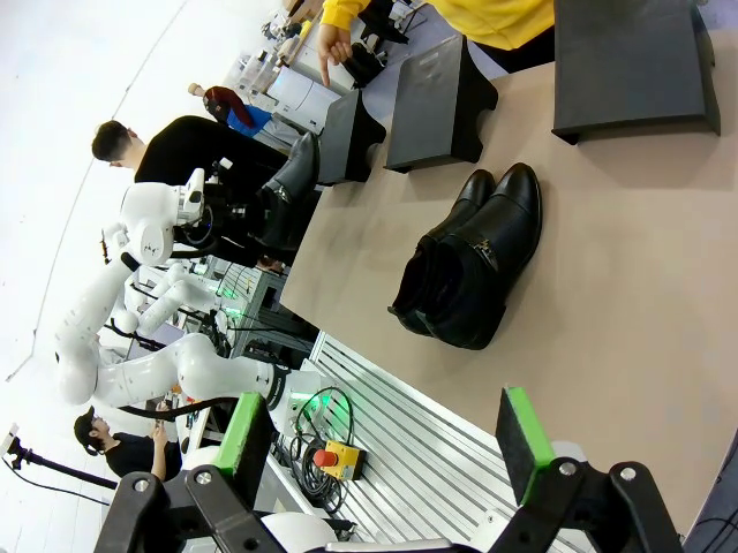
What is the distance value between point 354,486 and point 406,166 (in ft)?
2.321

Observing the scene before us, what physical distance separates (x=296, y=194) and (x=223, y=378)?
497 millimetres

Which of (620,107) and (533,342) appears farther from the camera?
(533,342)

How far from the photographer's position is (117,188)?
4228 millimetres

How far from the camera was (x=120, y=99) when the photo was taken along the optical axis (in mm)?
3933

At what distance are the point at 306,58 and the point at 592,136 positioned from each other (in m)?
4.094

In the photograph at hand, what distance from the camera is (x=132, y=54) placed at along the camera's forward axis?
381.2 centimetres

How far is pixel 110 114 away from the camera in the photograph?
12.897ft

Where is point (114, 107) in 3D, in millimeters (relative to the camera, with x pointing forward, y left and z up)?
(3934, 2980, 2068)

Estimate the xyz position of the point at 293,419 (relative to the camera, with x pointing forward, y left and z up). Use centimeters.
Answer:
(107.6, 20.6, -36.5)

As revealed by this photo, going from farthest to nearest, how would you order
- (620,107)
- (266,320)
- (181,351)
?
(266,320), (181,351), (620,107)

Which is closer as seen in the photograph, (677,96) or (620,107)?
(677,96)

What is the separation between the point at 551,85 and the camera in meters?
0.586

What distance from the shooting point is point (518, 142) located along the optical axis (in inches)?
24.34

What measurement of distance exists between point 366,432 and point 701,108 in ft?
2.867

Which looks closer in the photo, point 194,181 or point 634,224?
point 634,224

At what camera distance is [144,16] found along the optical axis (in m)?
3.706

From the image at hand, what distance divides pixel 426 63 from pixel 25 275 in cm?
532.9

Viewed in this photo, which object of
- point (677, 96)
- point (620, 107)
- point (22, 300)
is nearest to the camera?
point (677, 96)

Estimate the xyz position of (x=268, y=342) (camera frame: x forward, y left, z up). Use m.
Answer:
(2.241, 0.560, -0.320)

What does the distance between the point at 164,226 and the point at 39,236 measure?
4.724 m

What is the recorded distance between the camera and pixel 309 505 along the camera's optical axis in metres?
0.916

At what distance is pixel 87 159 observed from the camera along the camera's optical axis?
155.96 inches
